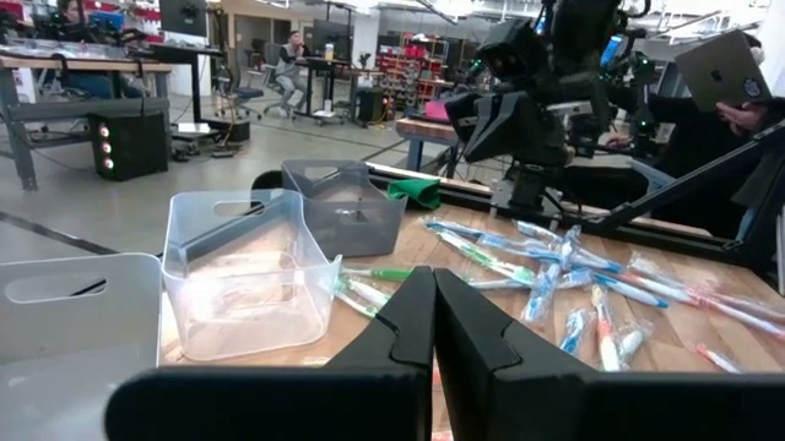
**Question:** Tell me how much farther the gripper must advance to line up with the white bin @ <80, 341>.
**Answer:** Approx. 15.7 cm.

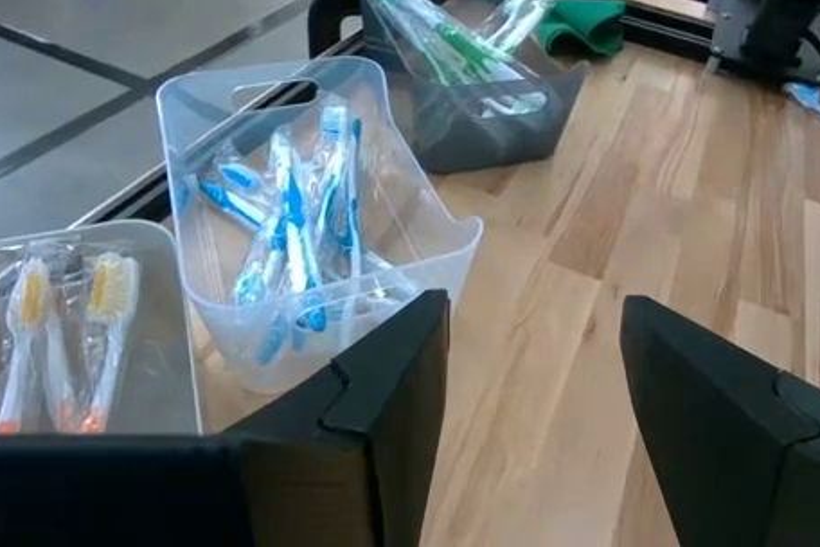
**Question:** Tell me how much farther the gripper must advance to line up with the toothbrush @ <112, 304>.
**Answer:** Approx. 11.8 cm.

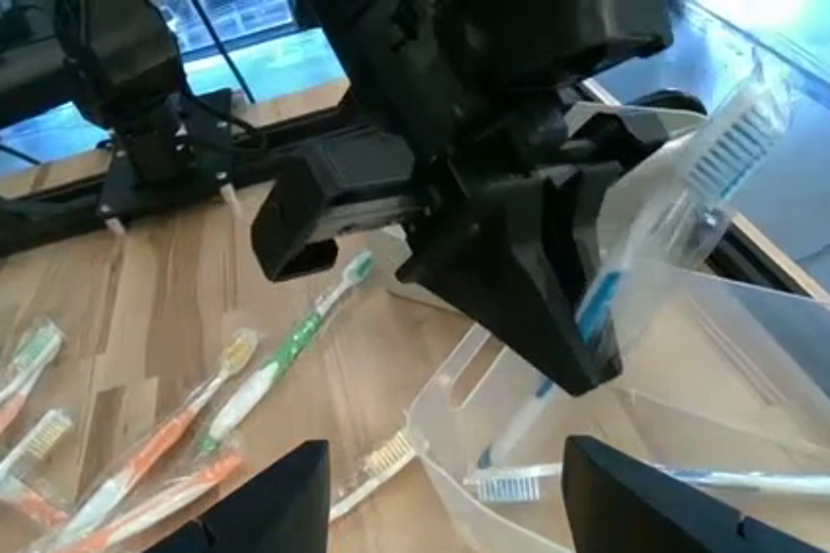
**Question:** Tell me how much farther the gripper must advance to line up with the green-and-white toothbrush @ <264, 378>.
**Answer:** Approx. 26.7 cm.

